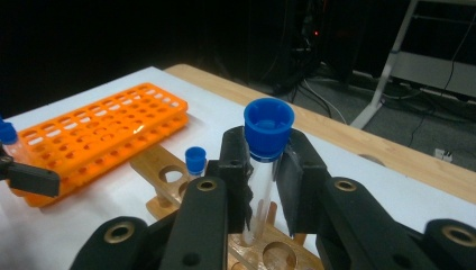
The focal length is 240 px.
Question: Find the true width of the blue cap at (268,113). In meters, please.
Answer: 0.013 meters

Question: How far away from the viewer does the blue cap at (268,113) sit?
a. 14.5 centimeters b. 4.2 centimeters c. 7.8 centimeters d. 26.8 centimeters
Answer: c

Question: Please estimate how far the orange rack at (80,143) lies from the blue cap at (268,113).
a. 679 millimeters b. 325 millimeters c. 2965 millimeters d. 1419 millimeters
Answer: b

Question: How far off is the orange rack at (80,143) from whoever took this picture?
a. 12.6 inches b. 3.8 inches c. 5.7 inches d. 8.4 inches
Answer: a

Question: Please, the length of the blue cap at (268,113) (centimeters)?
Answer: 2.0 centimeters

